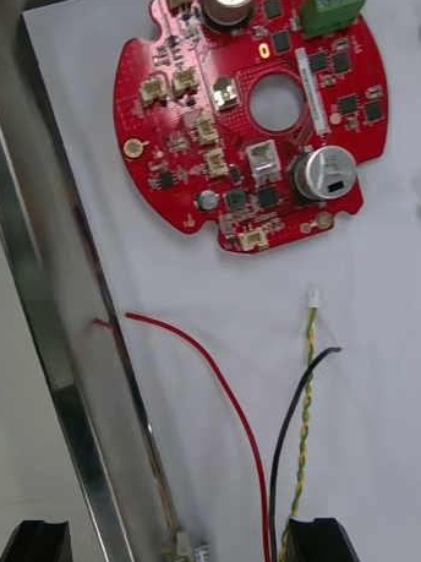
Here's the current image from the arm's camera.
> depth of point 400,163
about 17.1cm
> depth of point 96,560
about 21.1cm
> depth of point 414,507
about 19.3cm
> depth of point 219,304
about 18.4cm
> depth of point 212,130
about 16.3cm
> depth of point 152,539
about 18.8cm
